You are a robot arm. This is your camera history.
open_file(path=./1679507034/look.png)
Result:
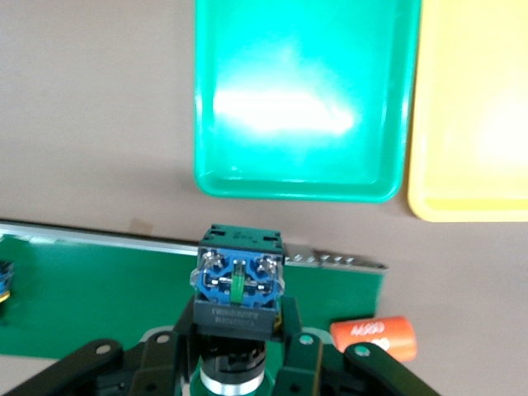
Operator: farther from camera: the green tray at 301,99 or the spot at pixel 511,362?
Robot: spot at pixel 511,362
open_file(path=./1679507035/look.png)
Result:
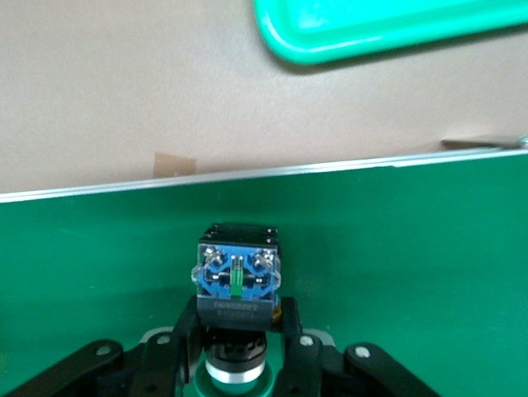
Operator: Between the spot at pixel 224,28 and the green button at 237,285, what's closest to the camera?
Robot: green button at 237,285
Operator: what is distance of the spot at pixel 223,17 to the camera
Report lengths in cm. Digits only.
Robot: 20.1
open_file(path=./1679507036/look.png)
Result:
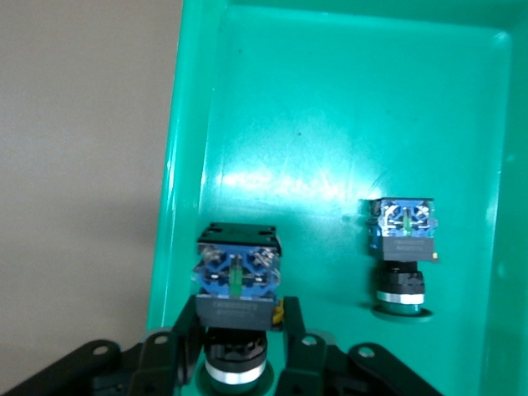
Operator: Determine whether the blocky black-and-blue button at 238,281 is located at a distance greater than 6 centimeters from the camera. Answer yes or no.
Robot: Yes
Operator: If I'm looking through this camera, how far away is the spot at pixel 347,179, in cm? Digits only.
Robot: 22.9
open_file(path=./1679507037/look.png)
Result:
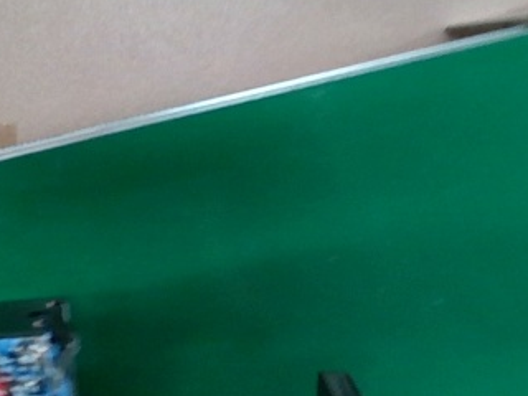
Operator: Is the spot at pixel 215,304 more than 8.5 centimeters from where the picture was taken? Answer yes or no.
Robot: Yes
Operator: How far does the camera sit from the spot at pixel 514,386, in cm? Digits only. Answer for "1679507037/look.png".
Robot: 20.7
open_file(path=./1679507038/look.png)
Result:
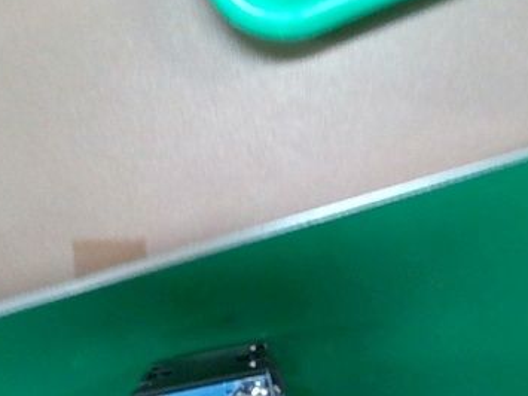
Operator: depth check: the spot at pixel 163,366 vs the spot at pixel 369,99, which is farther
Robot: spot at pixel 369,99
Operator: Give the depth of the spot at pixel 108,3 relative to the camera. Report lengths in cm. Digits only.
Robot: 22.3
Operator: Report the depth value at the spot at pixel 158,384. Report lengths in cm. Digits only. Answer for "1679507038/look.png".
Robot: 13.7
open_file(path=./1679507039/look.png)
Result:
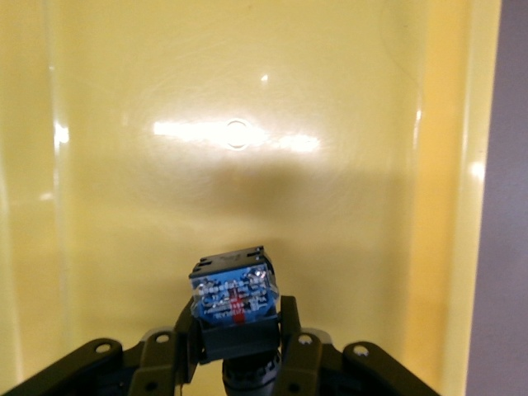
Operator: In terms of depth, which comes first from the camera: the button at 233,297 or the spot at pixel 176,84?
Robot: button at 233,297
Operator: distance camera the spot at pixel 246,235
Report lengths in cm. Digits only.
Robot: 19.3
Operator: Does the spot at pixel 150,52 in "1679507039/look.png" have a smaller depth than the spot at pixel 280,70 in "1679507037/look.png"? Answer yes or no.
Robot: Yes
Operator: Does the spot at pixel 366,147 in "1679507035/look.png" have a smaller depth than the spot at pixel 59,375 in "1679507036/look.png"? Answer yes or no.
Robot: No
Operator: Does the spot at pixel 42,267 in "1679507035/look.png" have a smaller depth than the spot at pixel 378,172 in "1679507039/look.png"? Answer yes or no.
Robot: Yes
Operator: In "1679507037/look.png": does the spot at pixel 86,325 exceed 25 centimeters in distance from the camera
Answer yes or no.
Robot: No
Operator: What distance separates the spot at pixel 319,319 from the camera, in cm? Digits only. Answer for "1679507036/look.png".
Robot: 22.8
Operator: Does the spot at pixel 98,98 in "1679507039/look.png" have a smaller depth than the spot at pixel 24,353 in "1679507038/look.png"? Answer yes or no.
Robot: No
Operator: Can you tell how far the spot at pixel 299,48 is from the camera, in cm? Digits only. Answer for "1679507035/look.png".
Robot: 18.4
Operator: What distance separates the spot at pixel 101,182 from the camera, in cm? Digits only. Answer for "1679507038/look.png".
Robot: 22.6
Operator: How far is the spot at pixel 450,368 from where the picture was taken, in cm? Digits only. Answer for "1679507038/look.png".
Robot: 15.5
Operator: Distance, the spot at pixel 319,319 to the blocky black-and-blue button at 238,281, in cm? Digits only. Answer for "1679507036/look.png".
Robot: 11.7
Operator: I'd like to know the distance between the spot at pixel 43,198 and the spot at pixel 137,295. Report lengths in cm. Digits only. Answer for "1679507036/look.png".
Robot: 10.0
